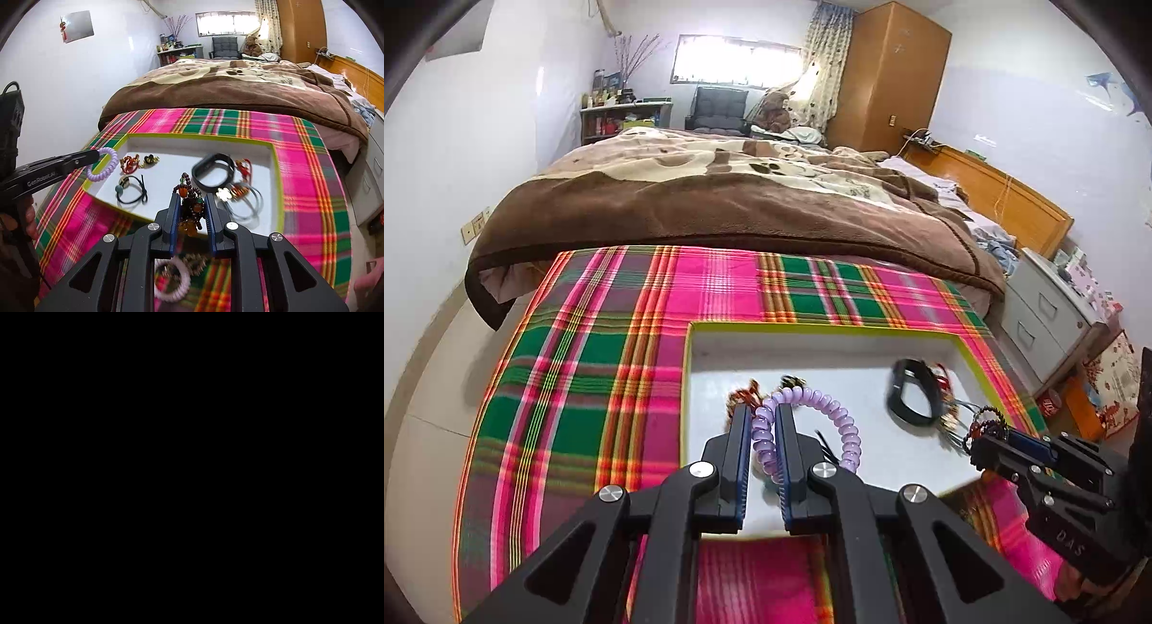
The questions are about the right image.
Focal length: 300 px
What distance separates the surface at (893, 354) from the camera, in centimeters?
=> 26.9 cm
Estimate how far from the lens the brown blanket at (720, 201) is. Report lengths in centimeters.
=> 63.8 cm
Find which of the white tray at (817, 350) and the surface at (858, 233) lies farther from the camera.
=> the surface at (858, 233)
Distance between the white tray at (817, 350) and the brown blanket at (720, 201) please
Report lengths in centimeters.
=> 52.9 cm
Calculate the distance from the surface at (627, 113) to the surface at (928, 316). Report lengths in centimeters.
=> 268.4 cm
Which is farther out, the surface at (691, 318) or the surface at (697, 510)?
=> the surface at (691, 318)
